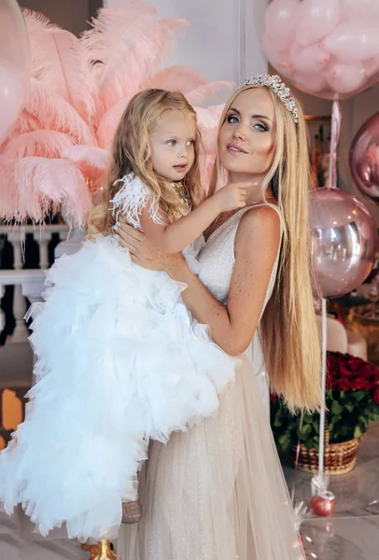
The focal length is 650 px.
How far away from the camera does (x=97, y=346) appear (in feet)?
5.18

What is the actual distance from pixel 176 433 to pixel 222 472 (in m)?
0.16

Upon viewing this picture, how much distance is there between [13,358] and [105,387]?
6.10 ft

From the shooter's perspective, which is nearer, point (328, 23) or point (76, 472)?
point (76, 472)

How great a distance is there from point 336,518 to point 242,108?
184 cm

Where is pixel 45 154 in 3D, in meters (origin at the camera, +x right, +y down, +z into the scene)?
(-0.49, -0.43, 2.22)

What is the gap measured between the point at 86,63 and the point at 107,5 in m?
0.33

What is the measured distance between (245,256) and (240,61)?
1.27m

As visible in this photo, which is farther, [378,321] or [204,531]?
[378,321]

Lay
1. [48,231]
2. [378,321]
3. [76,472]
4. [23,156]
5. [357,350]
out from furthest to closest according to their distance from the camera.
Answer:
1. [378,321]
2. [357,350]
3. [48,231]
4. [23,156]
5. [76,472]

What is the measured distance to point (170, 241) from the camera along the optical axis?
1594 millimetres

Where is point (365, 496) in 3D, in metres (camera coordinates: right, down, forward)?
(0.80, 0.98, 2.95)

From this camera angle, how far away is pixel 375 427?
381 cm

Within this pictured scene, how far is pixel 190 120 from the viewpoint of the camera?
171cm

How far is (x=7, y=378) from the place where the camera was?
3334mm

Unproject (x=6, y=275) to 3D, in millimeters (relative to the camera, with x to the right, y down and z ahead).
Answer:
(-804, -18, 2861)

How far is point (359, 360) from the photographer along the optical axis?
11.0 feet

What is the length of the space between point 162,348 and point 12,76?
0.92 metres

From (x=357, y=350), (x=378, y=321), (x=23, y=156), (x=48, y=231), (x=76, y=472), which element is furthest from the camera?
(x=378, y=321)

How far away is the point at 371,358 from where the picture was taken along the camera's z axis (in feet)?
17.1

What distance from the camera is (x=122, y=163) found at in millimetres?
1735

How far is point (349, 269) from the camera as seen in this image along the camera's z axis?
2.61 meters

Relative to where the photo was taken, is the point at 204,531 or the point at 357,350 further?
the point at 357,350
